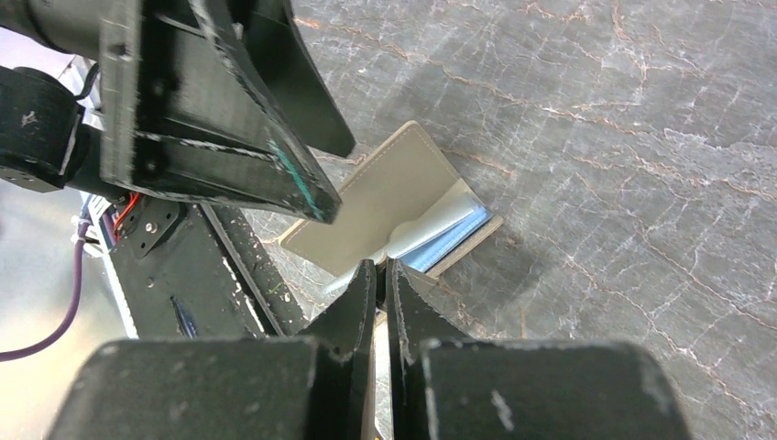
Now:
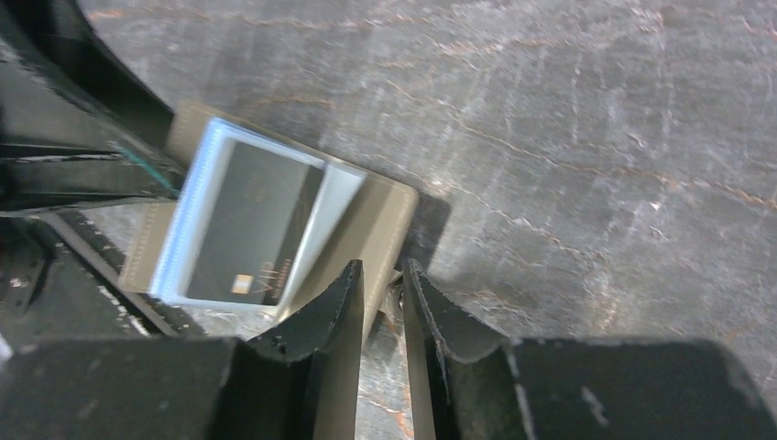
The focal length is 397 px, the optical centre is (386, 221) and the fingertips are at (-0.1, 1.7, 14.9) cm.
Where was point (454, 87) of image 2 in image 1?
[647, 203]
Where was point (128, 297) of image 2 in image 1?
[244, 276]
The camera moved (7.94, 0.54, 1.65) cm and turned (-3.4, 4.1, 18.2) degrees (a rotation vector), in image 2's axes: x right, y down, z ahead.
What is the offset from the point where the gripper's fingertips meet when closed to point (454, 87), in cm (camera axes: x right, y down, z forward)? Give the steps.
Same point in image 1: (647, 203)
Lens distortion: small
Corrected for the turn = (647, 203) rotated by (3.4, -4.1, -18.2) degrees = (589, 107)
Parallax in x = 589 - 454 = 135 px
Pixels from centre = 589 - 386 = 203 px
Depth = (focal length * move right - pixels from centre * move ahead) / parallax = (397 * 7.94 - 203 * 1.65) / 135 = (3152.18 - 334.95) / 135 = 2817.23 / 135 = 20.9 cm
Right of the camera = (x - centre x) * depth / focal length = (454 - 386) * 20.9 / 397 = 3.6 cm
Down from the camera = (y - centre y) * depth / focal length = (87 - 221) * 20.9 / 397 = -7.1 cm
From the fingertips = (right, down, depth) - fingertips = (3.6, -7.1, 20.9) - (-0.1, 1.7, 14.9) = (3.7, -8.8, 6.0) cm
Would closing now pinch that exact spot? no
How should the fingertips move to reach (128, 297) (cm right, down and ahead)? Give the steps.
Same point in image 1: (244, 276)
Lens distortion: small
Corrected for the turn = (244, 276) rotated by (3.4, -4.1, -18.2) degrees = (234, 300)
Parallax in x = 234 - 128 = 106 px
Pixels from centre = 234 - 386 = -152 px
Depth = (focal length * move right - pixels from centre * move ahead) / parallax = (397 * 7.94 - (-152) * 1.65) / 106 = (3152.18 - (-250.8)) / 106 = 3402.98 / 106 = 32.1 cm
Right of the camera: about -21.1 cm
Down from the camera: about 6.2 cm
From the fingertips = (right, down, depth) - fingertips = (-21.1, 6.2, 32.1) - (-0.1, 1.7, 14.9) = (-21.0, 4.5, 17.2) cm
Would closing now pinch that exact spot? no
